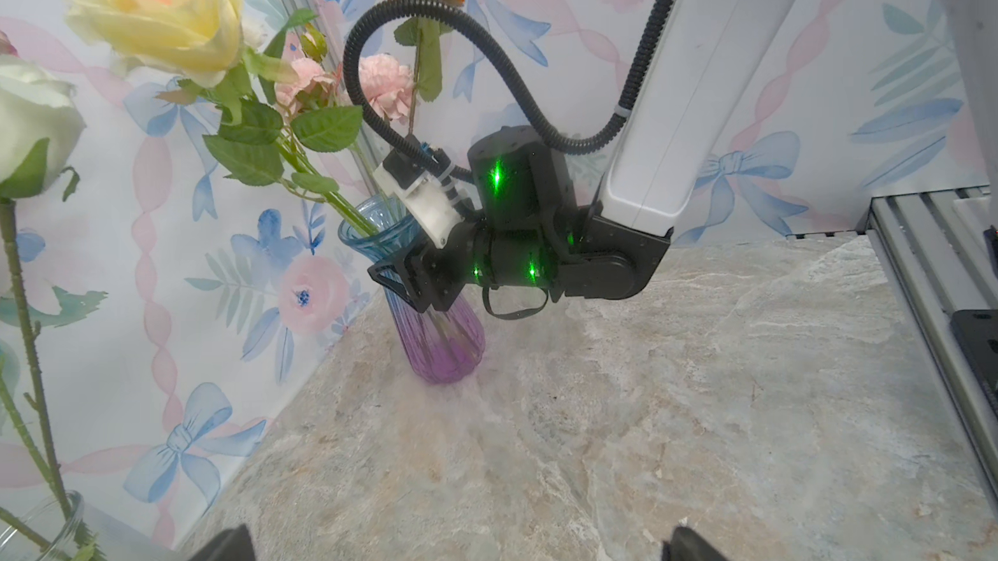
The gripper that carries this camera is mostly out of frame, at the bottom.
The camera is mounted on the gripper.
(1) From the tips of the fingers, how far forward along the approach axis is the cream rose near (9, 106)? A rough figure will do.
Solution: Still 0.14m.
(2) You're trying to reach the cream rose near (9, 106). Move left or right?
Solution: left
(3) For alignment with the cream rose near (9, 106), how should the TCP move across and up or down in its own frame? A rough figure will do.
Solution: It's 0.19m left and 0.08m up in the gripper's frame.
